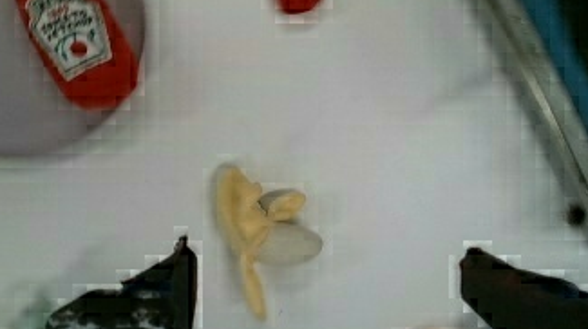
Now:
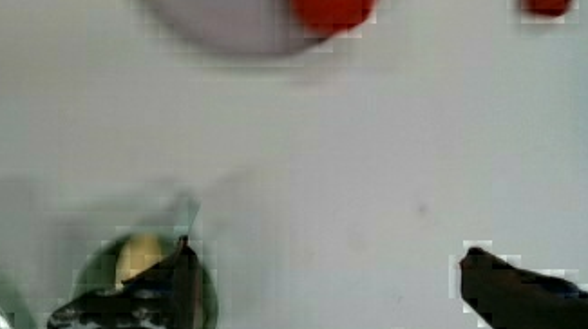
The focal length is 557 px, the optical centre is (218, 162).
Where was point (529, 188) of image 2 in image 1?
out of view
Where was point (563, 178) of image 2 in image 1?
out of view
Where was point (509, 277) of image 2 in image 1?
on the gripper
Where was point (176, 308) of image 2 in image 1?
on the gripper
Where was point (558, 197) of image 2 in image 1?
out of view
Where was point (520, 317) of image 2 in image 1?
on the gripper
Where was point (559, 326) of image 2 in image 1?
on the gripper
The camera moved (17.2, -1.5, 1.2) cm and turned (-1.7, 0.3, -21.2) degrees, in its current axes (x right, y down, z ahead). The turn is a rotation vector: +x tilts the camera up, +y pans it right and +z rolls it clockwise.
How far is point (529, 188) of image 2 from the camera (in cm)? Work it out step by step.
In image 1: out of view, so can't triangulate
Depth by eye ~ 47.4 cm
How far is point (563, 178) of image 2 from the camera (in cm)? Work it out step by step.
In image 1: out of view, so can't triangulate
Depth by eye ~ 47.5 cm
